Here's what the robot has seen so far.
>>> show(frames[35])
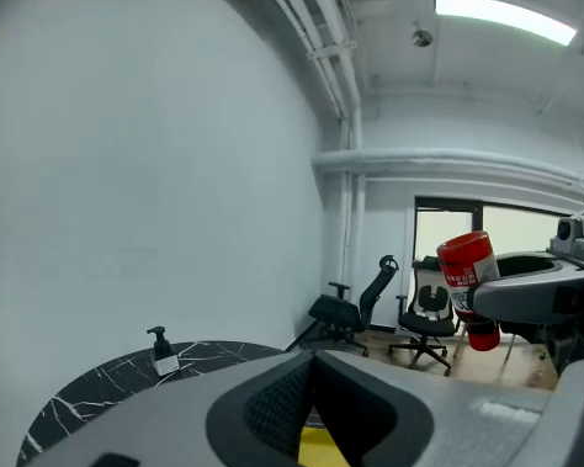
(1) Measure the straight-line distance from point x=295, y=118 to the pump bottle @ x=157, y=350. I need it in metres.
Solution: 1.9 m.
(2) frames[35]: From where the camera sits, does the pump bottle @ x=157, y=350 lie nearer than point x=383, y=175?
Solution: Yep.
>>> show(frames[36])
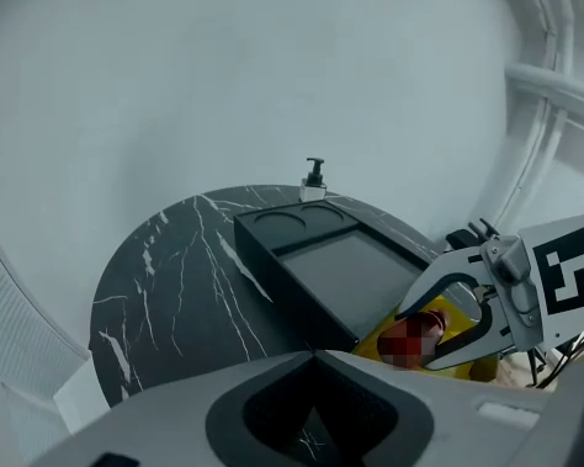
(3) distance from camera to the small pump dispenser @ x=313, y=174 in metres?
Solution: 0.6 m.
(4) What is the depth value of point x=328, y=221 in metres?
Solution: 0.3 m.
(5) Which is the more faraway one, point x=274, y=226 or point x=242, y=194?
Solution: Point x=242, y=194.
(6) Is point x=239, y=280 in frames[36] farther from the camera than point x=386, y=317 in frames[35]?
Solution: Nope.
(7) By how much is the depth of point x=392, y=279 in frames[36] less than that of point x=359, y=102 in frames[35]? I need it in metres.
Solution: 1.6 m.
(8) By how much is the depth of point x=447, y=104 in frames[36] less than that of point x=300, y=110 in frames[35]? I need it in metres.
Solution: 0.9 m.
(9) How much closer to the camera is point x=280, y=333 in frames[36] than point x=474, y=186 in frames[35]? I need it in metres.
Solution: 1.4 m.
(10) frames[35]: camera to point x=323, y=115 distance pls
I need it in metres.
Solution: 2.2 m.
